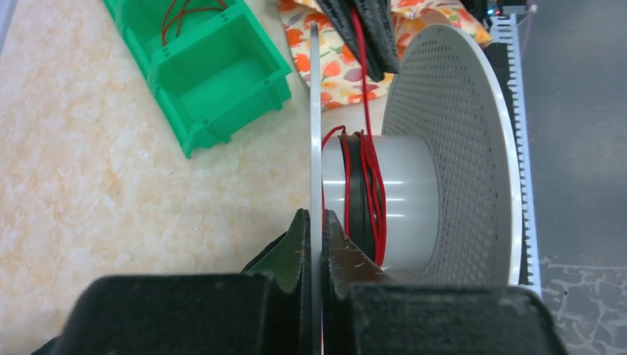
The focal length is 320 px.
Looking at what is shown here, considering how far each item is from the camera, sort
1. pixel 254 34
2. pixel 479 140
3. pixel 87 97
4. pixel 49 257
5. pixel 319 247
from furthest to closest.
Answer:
pixel 87 97 → pixel 49 257 → pixel 254 34 → pixel 479 140 → pixel 319 247

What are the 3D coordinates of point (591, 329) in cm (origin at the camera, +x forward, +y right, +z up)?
(36.4, 31.4, -17.5)

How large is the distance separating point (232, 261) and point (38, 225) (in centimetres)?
30.1

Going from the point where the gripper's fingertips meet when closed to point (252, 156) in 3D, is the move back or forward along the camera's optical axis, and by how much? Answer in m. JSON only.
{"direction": "forward", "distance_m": 0.308}

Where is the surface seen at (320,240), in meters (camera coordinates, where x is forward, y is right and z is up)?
(0.104, 0.001, -0.021)

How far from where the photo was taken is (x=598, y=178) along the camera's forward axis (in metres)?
0.400

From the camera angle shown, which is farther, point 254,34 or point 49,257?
point 49,257

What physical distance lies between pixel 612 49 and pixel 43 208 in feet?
2.769

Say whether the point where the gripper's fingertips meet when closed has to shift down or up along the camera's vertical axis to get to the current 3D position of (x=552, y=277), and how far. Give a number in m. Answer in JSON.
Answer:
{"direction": "down", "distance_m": 0.101}

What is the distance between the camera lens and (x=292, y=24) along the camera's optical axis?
1.615ft

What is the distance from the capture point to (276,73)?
39.3 cm

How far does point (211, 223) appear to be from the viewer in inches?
17.34

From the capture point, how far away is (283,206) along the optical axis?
1.432 ft

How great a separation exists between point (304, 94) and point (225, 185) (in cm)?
17.5

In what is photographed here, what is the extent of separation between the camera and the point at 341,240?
10.5 centimetres

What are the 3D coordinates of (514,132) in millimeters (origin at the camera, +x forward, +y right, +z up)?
(425, 263, 61)

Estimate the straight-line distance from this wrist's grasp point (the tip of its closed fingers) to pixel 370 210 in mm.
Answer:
26

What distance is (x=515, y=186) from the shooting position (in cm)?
10.4

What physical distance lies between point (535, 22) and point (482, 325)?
574 mm

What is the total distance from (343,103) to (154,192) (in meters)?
0.299

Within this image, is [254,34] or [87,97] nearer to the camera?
[254,34]

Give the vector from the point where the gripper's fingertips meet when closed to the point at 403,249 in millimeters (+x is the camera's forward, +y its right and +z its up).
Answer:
(15, 44, -18)

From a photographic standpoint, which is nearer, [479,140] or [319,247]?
[319,247]

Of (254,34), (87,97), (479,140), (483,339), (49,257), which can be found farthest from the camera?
(87,97)

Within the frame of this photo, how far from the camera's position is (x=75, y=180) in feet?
1.556

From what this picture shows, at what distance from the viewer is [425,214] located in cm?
15.9

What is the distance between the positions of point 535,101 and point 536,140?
5.6cm
